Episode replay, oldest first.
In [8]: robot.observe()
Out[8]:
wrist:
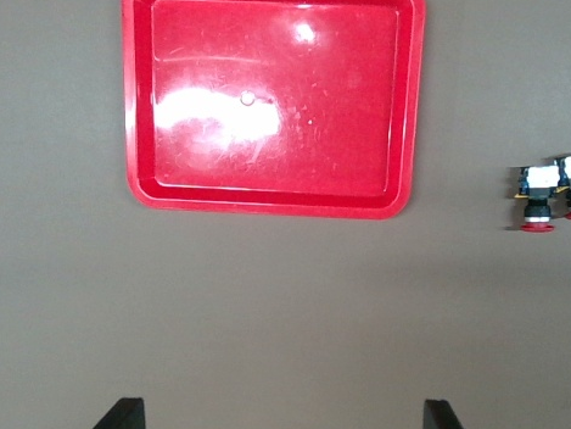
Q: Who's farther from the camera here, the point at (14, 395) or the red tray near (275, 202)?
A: The point at (14, 395)
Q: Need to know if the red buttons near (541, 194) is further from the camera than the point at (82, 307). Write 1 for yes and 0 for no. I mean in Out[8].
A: 0
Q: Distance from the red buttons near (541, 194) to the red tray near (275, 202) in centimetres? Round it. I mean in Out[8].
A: About 31 cm
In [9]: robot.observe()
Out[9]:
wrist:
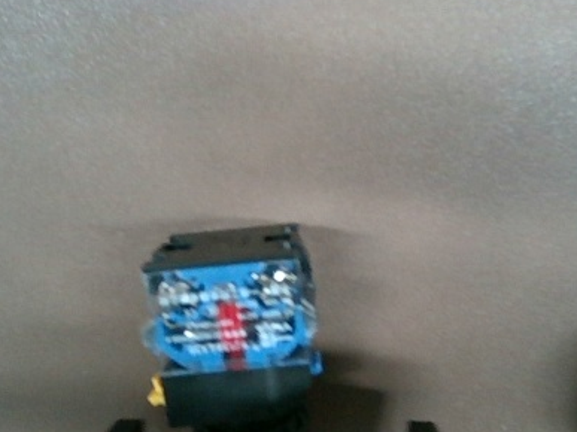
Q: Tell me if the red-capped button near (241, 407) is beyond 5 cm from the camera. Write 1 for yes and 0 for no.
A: 1
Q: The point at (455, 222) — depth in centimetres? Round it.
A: About 14 cm
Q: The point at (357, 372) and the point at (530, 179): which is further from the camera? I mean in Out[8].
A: The point at (357, 372)
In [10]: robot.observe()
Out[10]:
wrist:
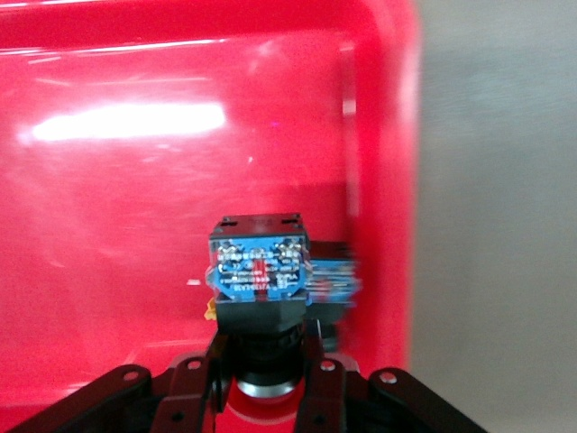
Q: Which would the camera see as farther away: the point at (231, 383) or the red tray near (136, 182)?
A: The red tray near (136, 182)
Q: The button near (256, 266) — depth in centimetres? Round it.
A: About 12 cm
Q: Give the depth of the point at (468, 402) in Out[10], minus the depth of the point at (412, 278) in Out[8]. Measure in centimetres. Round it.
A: -34 cm
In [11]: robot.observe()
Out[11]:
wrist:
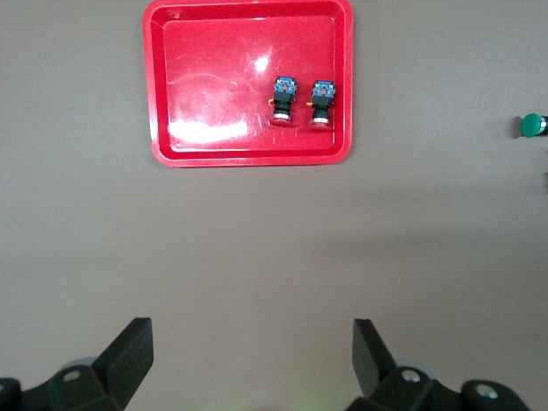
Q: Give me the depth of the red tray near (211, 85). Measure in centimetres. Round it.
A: About 58 cm
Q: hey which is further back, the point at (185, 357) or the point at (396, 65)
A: The point at (185, 357)
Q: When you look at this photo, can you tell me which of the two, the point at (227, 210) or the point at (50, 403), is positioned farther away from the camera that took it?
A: The point at (227, 210)
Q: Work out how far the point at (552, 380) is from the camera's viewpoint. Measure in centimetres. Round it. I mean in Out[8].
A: About 59 cm
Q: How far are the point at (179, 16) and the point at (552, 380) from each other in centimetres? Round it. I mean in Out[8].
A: About 66 cm
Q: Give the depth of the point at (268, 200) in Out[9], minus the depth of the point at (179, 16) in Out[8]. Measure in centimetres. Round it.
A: -43 cm
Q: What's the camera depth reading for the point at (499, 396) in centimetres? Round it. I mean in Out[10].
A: About 24 cm
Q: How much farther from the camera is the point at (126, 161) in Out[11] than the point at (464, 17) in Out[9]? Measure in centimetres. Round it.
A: 48 cm
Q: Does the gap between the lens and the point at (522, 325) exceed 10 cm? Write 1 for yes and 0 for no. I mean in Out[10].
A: 1
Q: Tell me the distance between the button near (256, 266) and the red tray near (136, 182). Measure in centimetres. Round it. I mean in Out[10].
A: About 11 cm
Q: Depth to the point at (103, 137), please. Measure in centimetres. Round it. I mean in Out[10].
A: About 19 cm
